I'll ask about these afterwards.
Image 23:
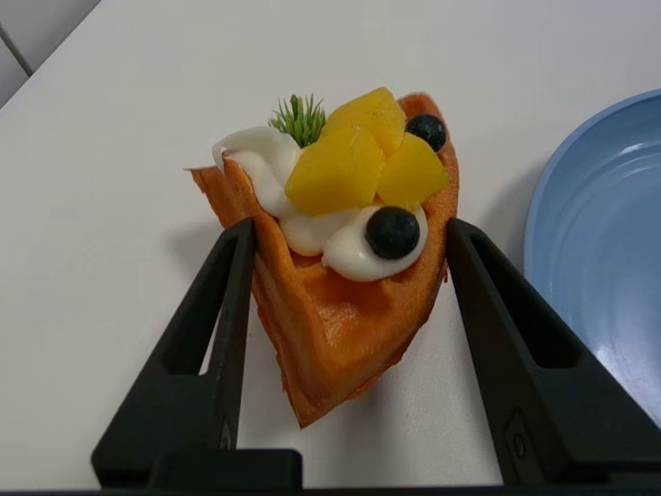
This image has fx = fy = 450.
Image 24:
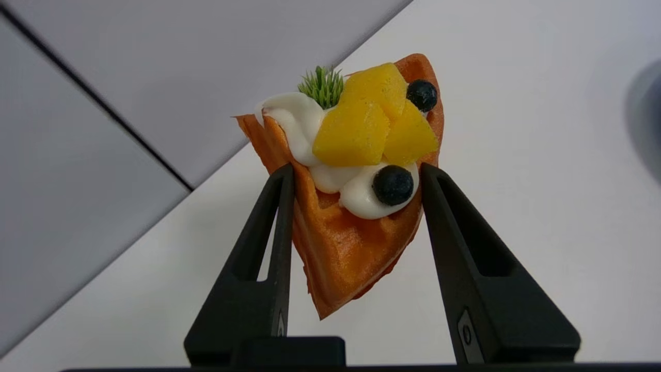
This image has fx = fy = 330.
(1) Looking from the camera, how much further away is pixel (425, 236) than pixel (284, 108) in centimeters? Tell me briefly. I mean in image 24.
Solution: 13.2cm behind.
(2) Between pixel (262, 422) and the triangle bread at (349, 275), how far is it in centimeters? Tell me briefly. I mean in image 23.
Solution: About 6.4cm apart.
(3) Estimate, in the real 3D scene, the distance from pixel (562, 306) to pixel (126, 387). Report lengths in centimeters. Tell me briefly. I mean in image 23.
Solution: roughly 15.4cm
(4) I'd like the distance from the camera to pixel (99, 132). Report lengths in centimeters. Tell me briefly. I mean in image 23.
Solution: I'd estimate 20.7cm.
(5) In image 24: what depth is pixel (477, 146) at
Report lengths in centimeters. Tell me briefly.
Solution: 29.5cm or so.
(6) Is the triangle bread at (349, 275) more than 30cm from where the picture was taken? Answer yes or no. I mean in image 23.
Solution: No.
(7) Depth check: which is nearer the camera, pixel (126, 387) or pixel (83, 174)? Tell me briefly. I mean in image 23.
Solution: The nearer one is pixel (126, 387).
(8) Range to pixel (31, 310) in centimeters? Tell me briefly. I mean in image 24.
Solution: Looks like 23.5cm.
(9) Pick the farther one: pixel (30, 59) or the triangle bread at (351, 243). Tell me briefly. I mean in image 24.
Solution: The more distant is pixel (30, 59).
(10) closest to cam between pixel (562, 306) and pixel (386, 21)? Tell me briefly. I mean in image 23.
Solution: Pixel (562, 306) is closer to the camera.
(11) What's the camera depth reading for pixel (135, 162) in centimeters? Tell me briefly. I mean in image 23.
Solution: That's 19.8cm.
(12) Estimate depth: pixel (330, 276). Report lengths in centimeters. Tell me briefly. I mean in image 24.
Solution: I'd say 12.3cm.
